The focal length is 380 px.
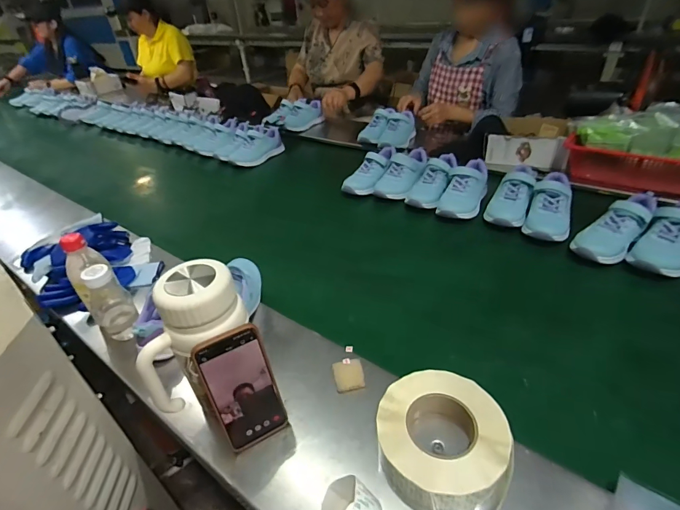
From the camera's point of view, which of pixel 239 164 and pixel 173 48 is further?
pixel 173 48

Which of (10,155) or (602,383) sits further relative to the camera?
(10,155)

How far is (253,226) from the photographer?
1.007 meters

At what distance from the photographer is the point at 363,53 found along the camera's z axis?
5.208 feet

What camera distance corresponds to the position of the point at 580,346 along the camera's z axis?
2.292 ft

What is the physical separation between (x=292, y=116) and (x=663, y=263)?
4.114 feet

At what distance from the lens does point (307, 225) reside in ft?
3.314

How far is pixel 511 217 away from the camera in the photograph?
86.2cm

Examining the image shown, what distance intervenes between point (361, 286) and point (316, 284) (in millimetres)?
102

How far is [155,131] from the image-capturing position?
5.176ft

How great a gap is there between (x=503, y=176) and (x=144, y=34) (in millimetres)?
2187

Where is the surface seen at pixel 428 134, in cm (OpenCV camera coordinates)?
(35.6, -48.2, 150.5)

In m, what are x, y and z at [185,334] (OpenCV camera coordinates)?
(-0.177, 0.091, 0.430)

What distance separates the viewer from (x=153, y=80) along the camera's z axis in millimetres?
2205

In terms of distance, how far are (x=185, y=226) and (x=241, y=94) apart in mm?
1073

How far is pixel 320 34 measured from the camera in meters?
1.693

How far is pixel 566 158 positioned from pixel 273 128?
3.167 ft

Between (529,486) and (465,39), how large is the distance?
140.2 cm

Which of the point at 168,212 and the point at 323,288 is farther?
the point at 168,212

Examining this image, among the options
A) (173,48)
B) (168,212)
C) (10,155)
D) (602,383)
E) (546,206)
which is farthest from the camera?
(173,48)

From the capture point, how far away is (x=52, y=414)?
1.510 feet

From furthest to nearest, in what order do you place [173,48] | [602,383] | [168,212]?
1. [173,48]
2. [168,212]
3. [602,383]

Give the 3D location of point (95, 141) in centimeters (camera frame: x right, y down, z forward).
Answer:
(-121.7, -56.8, 186.9)
